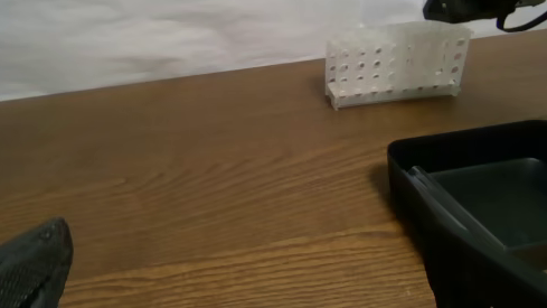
Operator: What's the minimum gripper opening that fits around the rack at (x=399, y=67)?
Robot: about 103 millimetres
Operator: Along whichever side is longest, how long is the rack at (x=399, y=67)?
Robot: about 187 millimetres
